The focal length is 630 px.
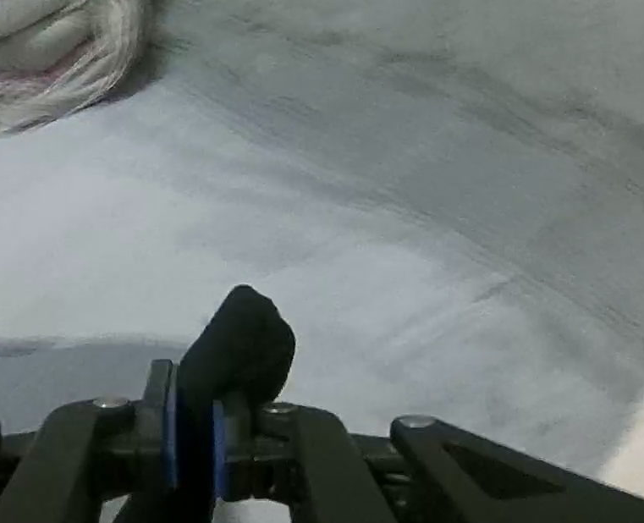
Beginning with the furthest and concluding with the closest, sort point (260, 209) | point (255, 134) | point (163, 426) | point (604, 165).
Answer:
point (255, 134), point (260, 209), point (604, 165), point (163, 426)

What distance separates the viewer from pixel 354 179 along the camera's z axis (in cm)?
56.3

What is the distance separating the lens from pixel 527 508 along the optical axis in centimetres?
6.9

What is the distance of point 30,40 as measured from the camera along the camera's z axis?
27.92 inches

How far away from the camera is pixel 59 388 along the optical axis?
309mm

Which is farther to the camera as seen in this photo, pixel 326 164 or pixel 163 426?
pixel 326 164

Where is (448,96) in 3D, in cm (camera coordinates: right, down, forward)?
(11.8, -14.6, 54.9)

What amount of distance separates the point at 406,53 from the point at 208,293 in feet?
0.971

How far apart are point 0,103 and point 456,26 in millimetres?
564

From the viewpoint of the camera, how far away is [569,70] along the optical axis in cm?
45.5

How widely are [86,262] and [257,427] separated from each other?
1.418 ft

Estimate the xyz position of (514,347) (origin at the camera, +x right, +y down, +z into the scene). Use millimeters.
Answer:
(128, 56, 399)

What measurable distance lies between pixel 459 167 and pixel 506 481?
18.46 inches

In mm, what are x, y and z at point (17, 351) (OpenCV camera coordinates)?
(-171, 54, 326)

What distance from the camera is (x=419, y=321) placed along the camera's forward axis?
423mm

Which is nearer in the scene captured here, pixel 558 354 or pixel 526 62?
pixel 558 354

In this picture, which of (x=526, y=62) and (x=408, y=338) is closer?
(x=408, y=338)

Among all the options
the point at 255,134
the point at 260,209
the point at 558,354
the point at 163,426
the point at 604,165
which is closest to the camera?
the point at 163,426

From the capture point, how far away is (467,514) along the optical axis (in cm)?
6.8

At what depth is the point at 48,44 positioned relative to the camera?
0.721 meters

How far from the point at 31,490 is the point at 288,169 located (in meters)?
0.537

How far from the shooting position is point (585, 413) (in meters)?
0.357

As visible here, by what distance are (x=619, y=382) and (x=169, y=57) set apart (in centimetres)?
70.4
